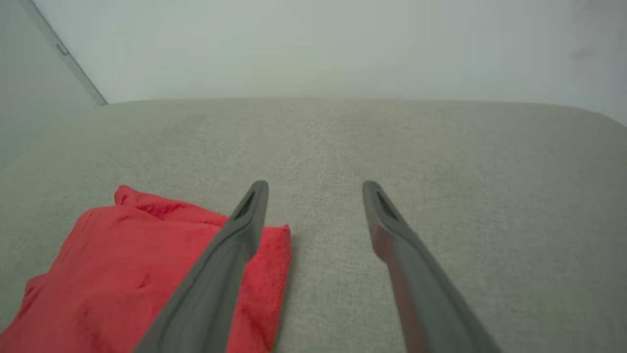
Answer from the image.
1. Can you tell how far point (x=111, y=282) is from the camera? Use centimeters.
approximately 18.0 cm
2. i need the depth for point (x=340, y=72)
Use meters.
approximately 0.595 m
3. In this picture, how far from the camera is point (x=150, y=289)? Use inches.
approximately 6.8 in
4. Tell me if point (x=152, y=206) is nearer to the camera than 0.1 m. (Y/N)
N
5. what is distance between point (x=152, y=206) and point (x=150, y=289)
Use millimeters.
approximately 108 mm
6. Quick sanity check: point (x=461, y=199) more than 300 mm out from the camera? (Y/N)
N
